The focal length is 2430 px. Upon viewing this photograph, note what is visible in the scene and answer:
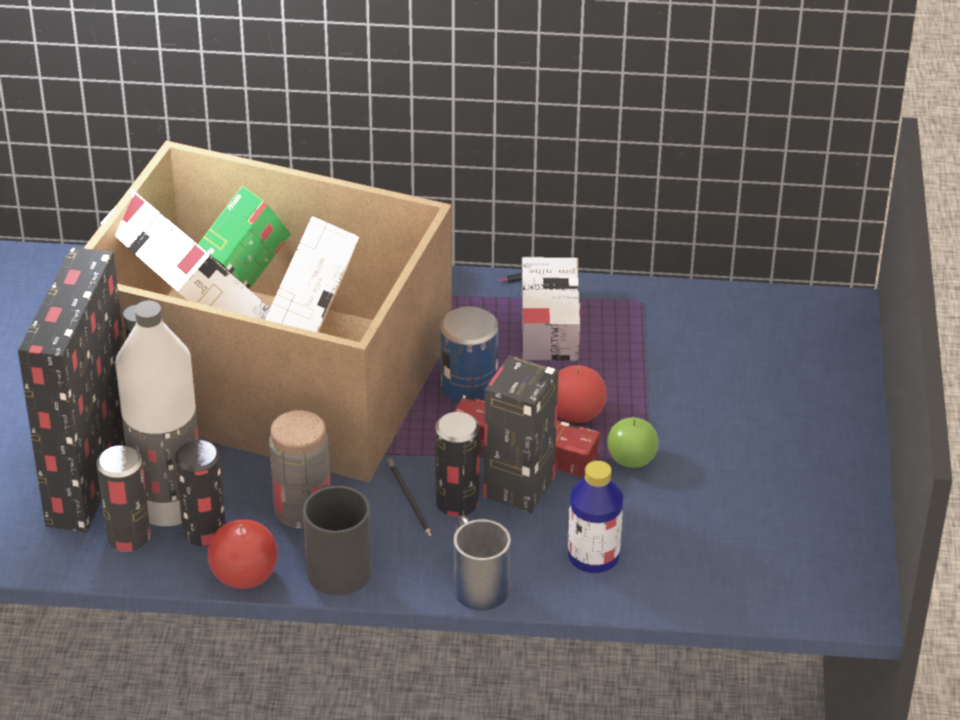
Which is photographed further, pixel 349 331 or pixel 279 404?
pixel 349 331

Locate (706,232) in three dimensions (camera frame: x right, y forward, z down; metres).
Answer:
(0.328, 3.522, -0.185)

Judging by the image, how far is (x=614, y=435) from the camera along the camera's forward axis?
303.7 cm

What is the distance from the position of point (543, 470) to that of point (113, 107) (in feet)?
2.967

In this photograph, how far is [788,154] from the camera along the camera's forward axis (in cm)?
341.9

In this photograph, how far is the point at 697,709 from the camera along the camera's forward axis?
3.747 metres

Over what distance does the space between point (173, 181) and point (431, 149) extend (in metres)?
0.413

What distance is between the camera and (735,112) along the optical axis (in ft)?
11.088

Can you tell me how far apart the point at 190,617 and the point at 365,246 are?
0.943 metres

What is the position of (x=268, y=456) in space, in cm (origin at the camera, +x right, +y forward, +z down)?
(-26.7, 307.4, 12.2)

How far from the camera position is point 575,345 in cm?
319.9

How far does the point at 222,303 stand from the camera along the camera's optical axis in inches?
118.47

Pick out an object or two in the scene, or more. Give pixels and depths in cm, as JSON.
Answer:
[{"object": "bottle", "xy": [157, 406], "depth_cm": 285.2}, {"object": "box", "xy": [520, 433], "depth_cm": 292.4}]

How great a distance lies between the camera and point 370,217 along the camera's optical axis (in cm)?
315.5

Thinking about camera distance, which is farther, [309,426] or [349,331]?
[349,331]

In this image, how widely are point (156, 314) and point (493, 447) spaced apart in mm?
449

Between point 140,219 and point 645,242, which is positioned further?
point 645,242

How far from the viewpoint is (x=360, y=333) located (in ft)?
10.664
